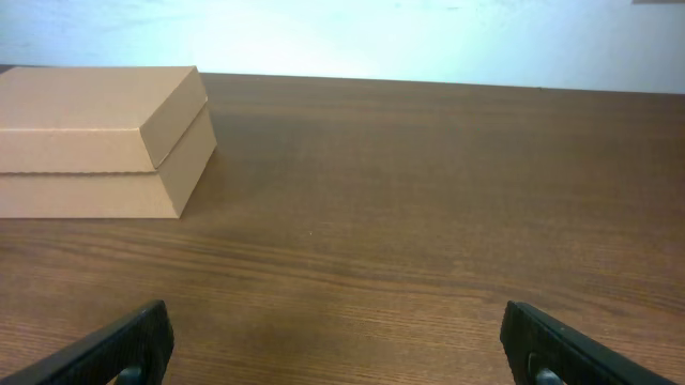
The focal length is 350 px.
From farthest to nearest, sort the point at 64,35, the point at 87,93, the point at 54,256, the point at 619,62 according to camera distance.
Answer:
the point at 64,35
the point at 619,62
the point at 87,93
the point at 54,256

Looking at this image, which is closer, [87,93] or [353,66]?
[87,93]

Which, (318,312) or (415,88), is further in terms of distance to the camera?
(415,88)

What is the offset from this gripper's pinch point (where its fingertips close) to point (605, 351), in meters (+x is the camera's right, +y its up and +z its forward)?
(0.052, 0.004, -0.028)

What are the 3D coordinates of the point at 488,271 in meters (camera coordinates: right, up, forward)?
(0.124, -0.066, 0.287)

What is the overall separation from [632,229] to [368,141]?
0.28 metres

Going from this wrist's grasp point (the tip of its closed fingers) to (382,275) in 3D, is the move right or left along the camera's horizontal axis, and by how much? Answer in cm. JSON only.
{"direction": "right", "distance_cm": 3.6}

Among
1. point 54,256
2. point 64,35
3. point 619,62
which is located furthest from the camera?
point 64,35

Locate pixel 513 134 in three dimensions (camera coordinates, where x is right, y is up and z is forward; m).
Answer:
(0.229, 0.075, 0.455)

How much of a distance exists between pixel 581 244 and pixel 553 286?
63 millimetres

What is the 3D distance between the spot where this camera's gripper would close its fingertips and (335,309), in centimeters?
17.4

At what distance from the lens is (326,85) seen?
0.57 meters

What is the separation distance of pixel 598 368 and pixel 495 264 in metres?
0.25

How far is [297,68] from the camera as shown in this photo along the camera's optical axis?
60.2cm

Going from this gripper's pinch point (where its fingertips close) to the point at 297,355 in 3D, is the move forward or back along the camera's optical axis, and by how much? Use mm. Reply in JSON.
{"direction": "forward", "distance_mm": 139}

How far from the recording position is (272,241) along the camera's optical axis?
0.31 meters

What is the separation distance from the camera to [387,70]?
1.914 ft

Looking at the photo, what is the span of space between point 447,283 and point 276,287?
0.14m

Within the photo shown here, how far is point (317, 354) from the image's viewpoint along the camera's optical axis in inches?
9.22

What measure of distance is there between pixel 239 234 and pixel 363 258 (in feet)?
0.38

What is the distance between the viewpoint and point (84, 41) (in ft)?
2.02

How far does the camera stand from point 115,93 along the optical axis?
0.32 meters

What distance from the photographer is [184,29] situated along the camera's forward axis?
1.906 feet

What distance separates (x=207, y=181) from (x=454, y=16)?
428mm

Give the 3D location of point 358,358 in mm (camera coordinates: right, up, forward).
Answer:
(13, -112, 232)

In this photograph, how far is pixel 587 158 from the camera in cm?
41.1

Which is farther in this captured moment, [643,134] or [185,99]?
[643,134]
